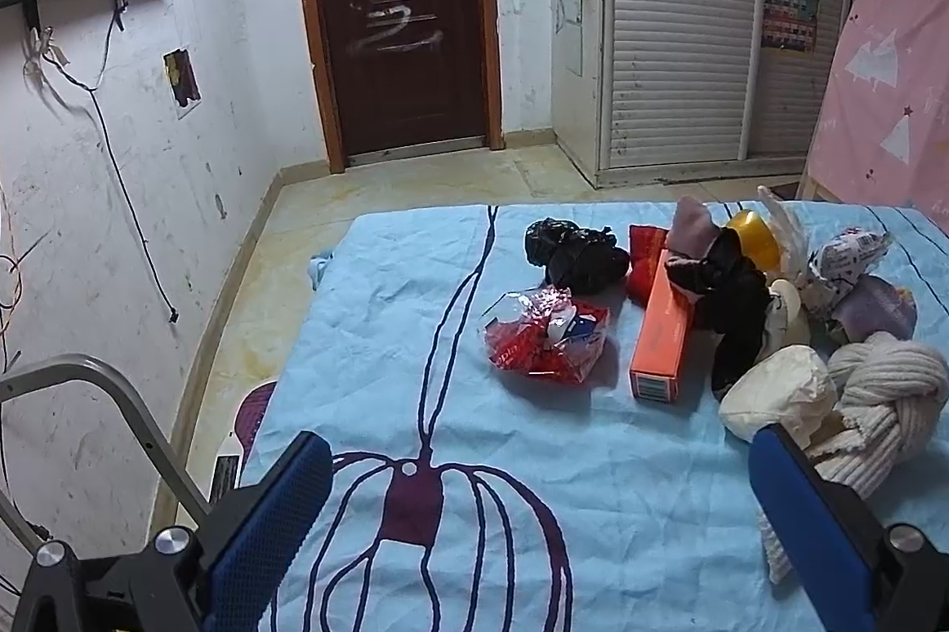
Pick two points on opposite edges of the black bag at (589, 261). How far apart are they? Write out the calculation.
Physical span ~ 6.8 cm
Edges: (524, 250), (629, 268)
Span in the image = sqrt((629 - 524)**2 + (268 - 250)**2) = 107 px
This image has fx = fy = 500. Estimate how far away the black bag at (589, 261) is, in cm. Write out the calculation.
Distance from the camera = focal length * physical span / span in the image = 500 * 6.8 / 107 = 31.8 cm
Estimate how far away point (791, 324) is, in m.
0.26
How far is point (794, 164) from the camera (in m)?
2.29
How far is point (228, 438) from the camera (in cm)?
109.1
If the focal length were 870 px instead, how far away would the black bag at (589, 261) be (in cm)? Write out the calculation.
Distance from the camera = focal length * physical span / span in the image = 870 * 6.8 / 107 = 55.3 cm
